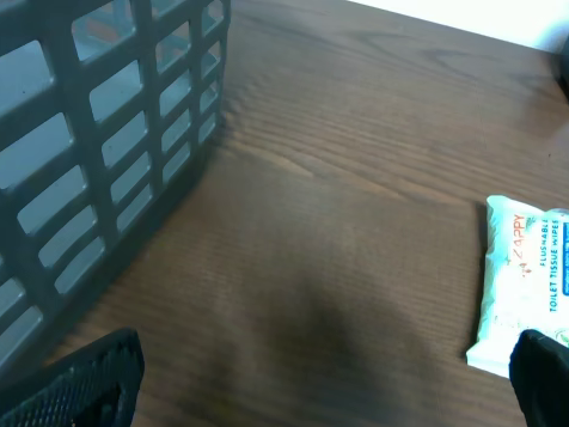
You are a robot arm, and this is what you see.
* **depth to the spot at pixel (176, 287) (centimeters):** 23.1
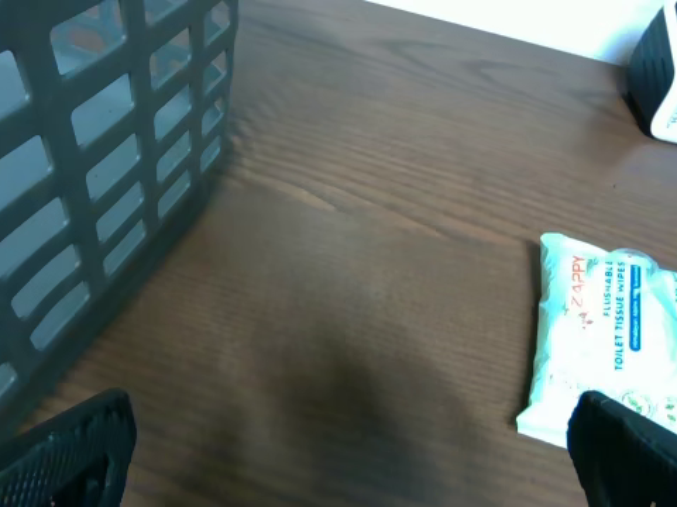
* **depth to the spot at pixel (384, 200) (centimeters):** 31.2
